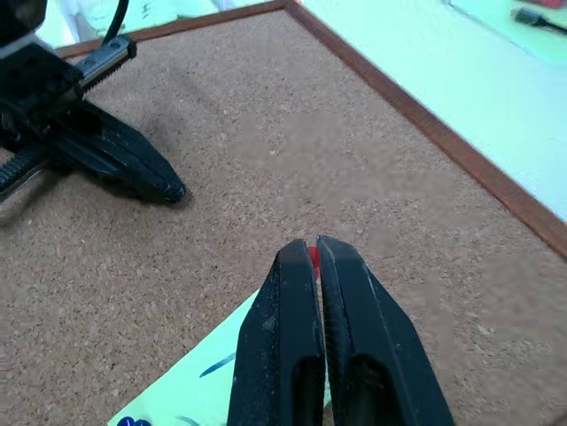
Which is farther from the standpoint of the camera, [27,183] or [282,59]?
[282,59]

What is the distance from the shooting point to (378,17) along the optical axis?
34.4 centimetres

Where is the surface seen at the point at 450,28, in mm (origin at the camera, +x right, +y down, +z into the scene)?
(164, -177, 331)

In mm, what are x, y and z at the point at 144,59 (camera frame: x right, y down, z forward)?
(-109, -125, 282)

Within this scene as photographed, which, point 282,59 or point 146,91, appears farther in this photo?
point 282,59

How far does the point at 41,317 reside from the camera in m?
0.154

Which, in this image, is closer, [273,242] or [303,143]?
[273,242]

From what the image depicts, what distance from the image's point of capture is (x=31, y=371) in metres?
0.141

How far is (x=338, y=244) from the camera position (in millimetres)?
90

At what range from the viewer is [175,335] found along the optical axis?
150 mm

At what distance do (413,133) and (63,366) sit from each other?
0.226 m

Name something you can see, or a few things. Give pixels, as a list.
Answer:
- red pushpin (314, 258)

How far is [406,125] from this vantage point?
231mm

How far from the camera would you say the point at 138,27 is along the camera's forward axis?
1.043ft

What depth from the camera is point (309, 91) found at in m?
0.254

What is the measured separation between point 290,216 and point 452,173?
0.333ft

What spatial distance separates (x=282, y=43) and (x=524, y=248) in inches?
9.31
